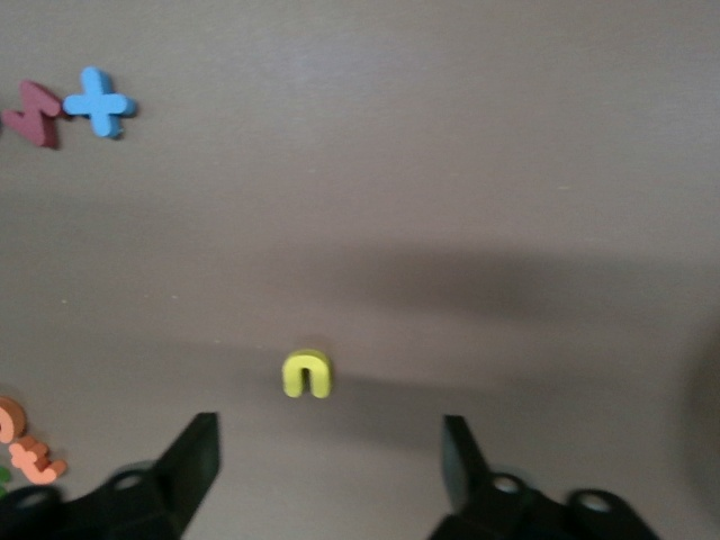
Prompt: Along the direction of approach, how far does the blue cross at (100, 100) lie ahead of the tips, in meters?
Response: 0.053 metres.

Prompt: Relative to where the hand is now, is the blue cross at (100, 100) left or right?
Response: Left.

Prompt: Gripper frame: the blue cross at (100, 100)'s up/down offset from the tool axis, in meters?
Response: Up by 0.134 metres.

